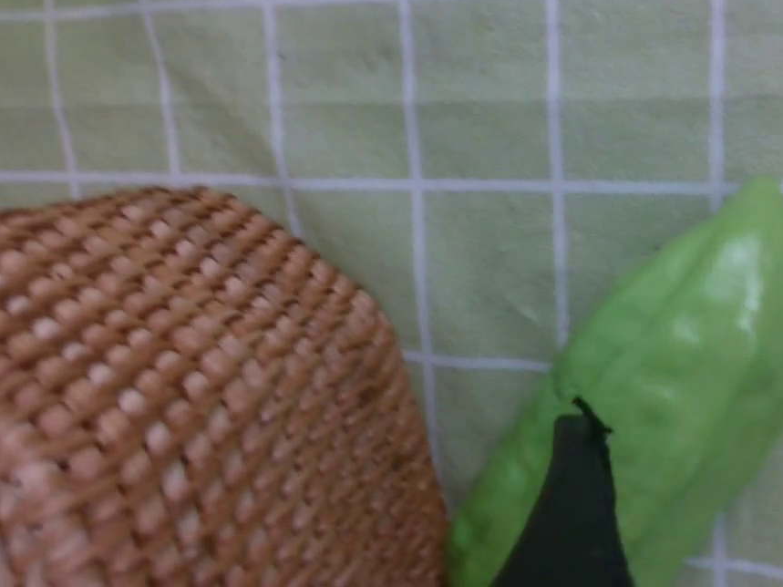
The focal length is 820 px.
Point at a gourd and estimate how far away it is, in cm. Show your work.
Position in the image: (686, 359)
Edges: (563, 349), (751, 480)
Size in pixels = √((751 - 563)² + (480 - 349)²) = 229 px
Physical size ≈ 4.9 cm
Depth = focal length × physical size / size in pixels = 820 × 4.9 / 229 = 17.5 cm
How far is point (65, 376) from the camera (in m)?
0.140
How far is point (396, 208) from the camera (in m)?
0.223
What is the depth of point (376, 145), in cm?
22.2
